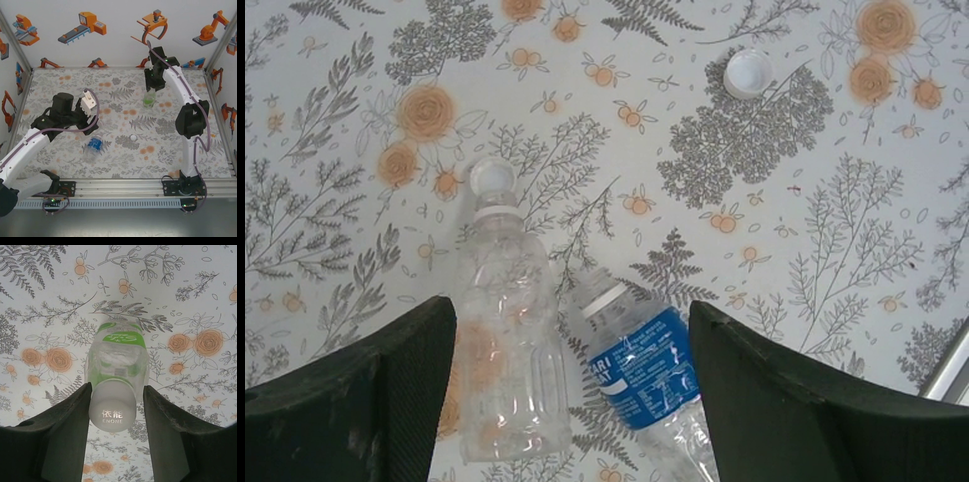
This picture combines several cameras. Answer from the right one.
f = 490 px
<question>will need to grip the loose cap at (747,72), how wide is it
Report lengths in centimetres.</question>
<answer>Somewhere near 3.3cm.</answer>
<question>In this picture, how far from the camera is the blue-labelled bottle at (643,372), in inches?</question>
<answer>I'd say 10.3in.</answer>
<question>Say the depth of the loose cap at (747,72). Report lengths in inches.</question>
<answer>It's about 13.1in away.</answer>
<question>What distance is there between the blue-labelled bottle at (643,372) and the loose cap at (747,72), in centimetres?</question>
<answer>21.6cm or so.</answer>
